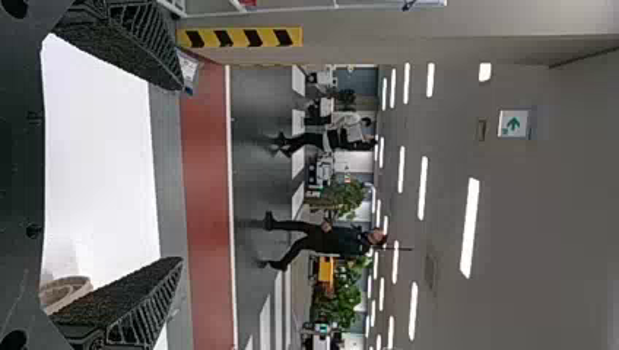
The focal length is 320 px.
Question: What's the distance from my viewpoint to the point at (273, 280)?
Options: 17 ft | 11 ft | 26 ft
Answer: 17 ft

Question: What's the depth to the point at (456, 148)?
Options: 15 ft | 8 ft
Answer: 15 ft

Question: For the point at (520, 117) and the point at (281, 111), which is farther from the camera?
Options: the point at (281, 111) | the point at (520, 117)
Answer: the point at (281, 111)

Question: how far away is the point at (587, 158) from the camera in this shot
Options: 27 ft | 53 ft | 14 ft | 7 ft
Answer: 7 ft

